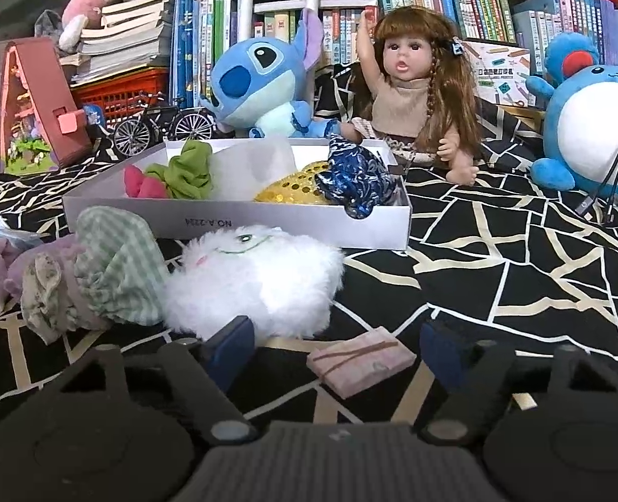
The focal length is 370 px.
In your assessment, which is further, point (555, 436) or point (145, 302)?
point (145, 302)

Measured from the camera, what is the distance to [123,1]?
561mm

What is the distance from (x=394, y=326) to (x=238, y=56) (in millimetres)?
420

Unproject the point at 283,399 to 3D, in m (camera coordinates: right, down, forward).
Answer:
(-0.012, 0.066, 0.156)

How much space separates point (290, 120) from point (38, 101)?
45.2 cm

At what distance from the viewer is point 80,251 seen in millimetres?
169

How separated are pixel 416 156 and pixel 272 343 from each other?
35.5 cm

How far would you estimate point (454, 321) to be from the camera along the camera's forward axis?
196 mm

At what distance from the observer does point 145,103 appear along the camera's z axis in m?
0.552

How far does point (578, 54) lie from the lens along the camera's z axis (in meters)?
0.361

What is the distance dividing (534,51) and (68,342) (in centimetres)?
68.3

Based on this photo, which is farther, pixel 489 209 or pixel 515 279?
pixel 489 209

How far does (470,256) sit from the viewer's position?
10.16 inches

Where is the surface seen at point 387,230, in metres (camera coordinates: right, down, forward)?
(0.057, -0.014, 0.265)

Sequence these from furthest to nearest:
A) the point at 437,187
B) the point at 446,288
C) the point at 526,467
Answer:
the point at 437,187, the point at 446,288, the point at 526,467

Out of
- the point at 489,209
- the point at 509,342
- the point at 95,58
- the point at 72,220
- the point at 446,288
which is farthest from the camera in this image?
the point at 95,58

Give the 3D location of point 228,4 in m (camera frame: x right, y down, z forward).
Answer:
(-0.147, -0.418, 0.528)

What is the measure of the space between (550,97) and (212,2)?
558 millimetres

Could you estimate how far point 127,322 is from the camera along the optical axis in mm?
194

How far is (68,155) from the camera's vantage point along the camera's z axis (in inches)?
21.47

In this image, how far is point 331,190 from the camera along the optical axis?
10.28 inches

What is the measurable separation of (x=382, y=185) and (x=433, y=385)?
0.562 feet

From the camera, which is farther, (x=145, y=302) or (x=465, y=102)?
(x=465, y=102)
